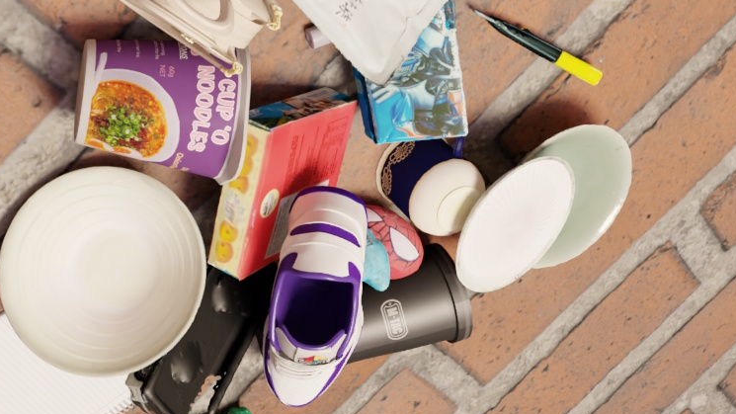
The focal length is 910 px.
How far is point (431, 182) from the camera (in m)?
0.845
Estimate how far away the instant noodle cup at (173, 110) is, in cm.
72.0
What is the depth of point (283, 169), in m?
0.785
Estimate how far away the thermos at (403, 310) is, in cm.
93.6
